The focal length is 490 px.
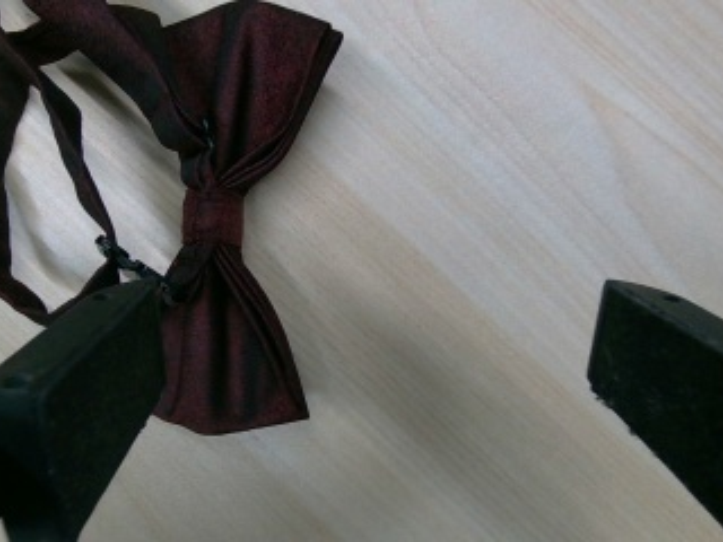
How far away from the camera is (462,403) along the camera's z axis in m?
0.201

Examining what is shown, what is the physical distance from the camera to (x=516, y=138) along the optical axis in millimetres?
188

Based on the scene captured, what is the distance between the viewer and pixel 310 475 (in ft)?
0.665

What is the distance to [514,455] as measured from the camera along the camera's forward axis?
0.204 metres

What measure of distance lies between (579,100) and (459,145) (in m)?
0.047

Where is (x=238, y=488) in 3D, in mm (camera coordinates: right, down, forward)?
(-52, 92, 203)

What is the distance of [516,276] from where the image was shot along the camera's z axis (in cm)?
19.4

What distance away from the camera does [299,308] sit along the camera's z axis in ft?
0.637

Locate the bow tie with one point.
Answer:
(229, 226)

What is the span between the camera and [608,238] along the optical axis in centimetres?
19.4

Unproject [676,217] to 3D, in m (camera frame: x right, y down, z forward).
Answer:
(0.120, -0.020, 0.194)

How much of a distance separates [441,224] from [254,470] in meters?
0.127

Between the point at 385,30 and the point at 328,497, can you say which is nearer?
the point at 385,30

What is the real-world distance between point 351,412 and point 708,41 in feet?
0.632

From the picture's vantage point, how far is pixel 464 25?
18.3 cm

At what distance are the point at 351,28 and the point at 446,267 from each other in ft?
0.320
